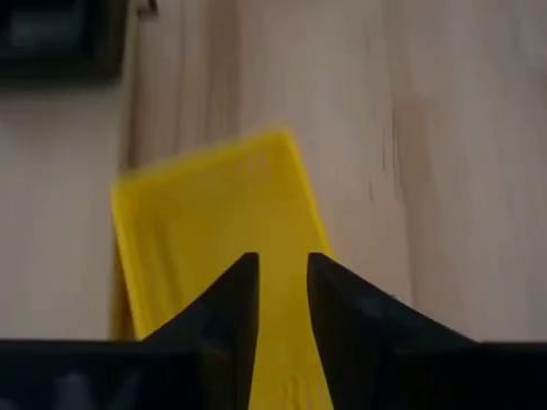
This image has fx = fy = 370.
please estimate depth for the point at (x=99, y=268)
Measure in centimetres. 22.4
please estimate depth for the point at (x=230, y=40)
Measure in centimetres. 30.8
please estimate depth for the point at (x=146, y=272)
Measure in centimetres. 21.9
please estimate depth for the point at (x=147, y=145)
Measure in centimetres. 29.1
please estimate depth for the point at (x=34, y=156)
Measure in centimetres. 25.2
